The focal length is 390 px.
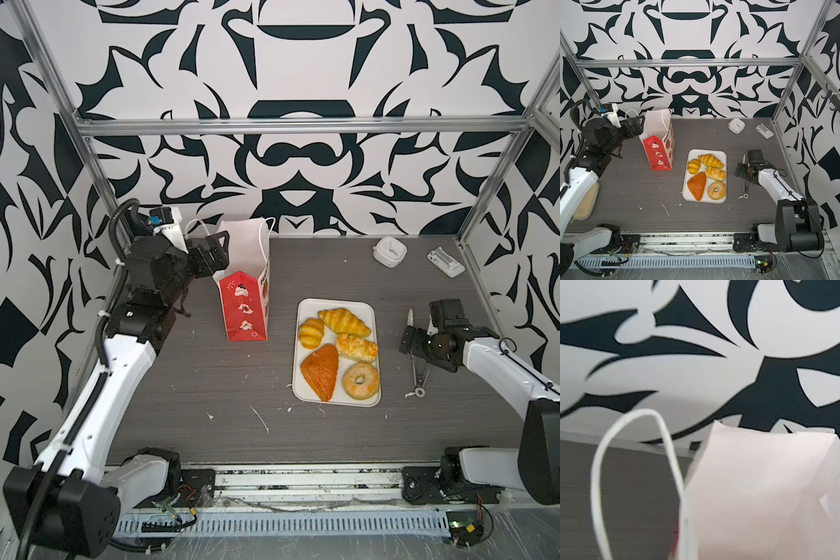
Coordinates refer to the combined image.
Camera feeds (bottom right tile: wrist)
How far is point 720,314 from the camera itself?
1.697ft

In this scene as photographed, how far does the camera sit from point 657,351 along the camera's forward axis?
55.5cm

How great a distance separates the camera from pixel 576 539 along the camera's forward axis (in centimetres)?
51.6

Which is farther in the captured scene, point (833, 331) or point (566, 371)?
point (566, 371)

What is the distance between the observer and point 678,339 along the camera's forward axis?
21.40 inches

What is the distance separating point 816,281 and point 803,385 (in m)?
0.164

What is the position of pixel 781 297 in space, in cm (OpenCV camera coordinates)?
(11.0, -15.4, 49.5)

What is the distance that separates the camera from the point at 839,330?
523 millimetres

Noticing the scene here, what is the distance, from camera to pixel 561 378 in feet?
1.929

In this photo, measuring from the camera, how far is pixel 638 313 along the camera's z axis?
52.1cm

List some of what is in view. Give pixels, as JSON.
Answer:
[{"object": "cord handle", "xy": [595, 493]}]

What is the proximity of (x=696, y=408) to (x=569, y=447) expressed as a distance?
174 millimetres

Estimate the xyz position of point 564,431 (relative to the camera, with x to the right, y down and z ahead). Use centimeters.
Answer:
(-18.4, 1.2, 64.5)

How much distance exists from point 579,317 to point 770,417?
0.984 feet

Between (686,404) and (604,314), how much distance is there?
167 mm

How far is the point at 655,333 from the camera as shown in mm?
538
